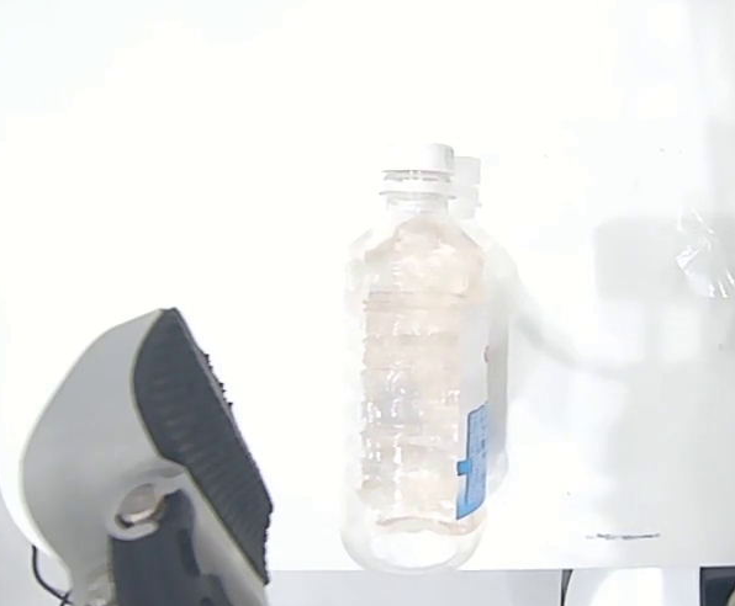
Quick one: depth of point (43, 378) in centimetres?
37.1 cm.

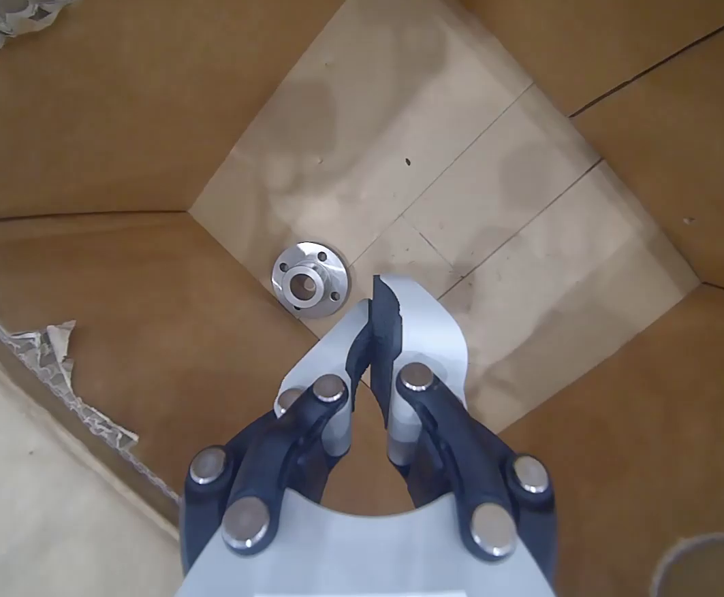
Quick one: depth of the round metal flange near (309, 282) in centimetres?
24.4 cm.

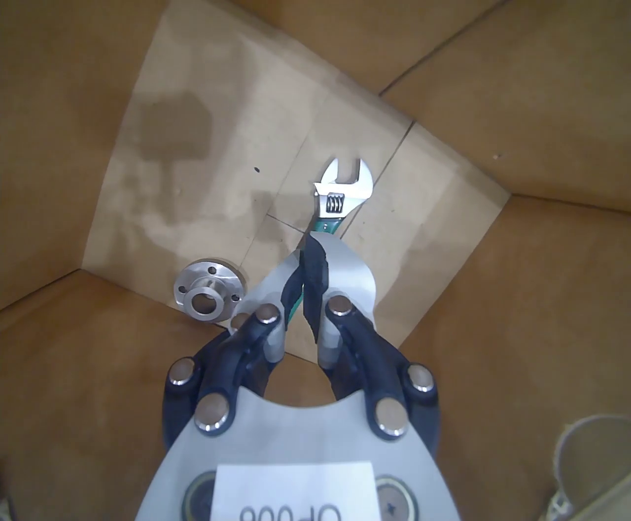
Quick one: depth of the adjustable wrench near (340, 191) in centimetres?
18.0 cm.

